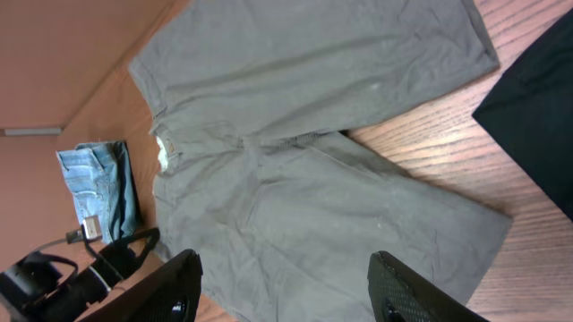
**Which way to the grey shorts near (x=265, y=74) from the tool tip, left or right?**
left

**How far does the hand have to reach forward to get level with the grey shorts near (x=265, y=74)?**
roughly 33.9 cm

